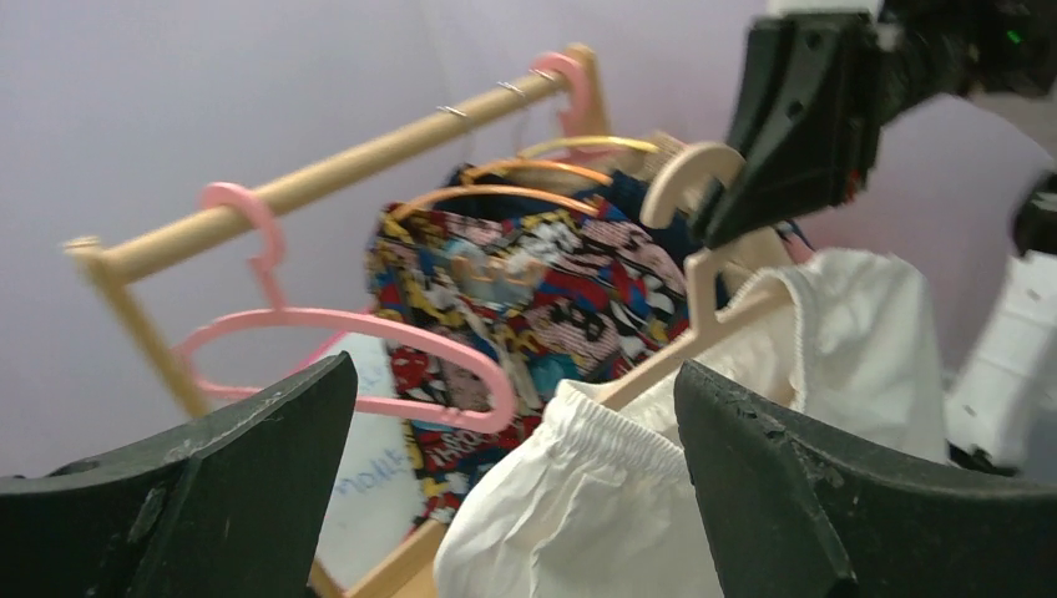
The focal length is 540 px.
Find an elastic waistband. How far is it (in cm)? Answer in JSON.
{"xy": [596, 435], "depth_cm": 29.0}
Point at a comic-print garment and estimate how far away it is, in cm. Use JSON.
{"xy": [573, 317], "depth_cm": 58.6}
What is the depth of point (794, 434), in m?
0.090
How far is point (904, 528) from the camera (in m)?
0.060
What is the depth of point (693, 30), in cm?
73.9
